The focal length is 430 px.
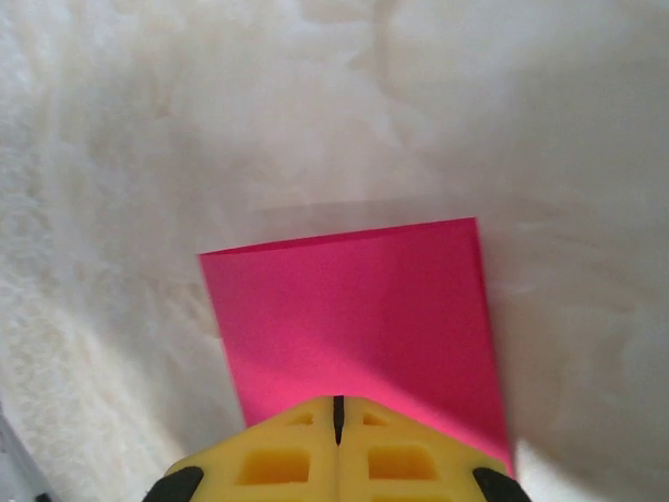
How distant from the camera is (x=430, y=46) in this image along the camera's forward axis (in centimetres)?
8.9

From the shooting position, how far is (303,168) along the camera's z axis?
11.9cm

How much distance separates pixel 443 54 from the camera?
8.7 centimetres

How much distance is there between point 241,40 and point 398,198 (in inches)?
2.78

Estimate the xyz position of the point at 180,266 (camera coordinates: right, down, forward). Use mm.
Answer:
(-62, 6, 174)

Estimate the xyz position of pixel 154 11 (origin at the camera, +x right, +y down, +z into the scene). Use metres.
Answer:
(-0.065, -0.087, 0.156)

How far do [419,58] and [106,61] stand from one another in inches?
6.25

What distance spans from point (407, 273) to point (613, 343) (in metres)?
0.041

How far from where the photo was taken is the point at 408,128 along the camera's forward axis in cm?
9.5

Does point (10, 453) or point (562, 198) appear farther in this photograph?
point (10, 453)

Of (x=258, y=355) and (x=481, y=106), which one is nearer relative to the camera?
(x=481, y=106)

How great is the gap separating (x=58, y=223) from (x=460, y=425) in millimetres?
274

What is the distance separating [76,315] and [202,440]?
0.147 metres

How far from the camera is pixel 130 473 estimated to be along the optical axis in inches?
10.24

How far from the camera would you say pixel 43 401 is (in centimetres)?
38.8

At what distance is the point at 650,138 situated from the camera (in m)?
0.067

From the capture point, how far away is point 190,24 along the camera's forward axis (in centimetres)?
14.3

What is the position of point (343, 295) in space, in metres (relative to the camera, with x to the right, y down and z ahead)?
(0.002, 0.011, 0.108)

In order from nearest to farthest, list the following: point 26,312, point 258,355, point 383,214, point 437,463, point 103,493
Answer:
1. point 437,463
2. point 383,214
3. point 258,355
4. point 103,493
5. point 26,312

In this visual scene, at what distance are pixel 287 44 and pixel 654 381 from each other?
0.111 m

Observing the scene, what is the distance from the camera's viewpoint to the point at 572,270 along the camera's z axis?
78 mm

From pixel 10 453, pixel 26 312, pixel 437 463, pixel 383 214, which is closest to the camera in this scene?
pixel 437 463

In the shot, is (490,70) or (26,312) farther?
(26,312)
